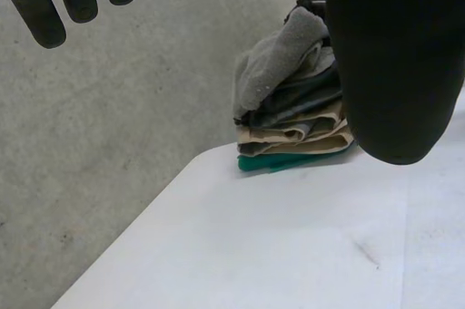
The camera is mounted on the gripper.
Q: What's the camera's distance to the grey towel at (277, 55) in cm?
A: around 53.5 centimeters
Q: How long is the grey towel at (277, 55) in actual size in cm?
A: around 19.6 centimeters
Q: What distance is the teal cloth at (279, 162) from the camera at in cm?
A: around 63.9 centimeters
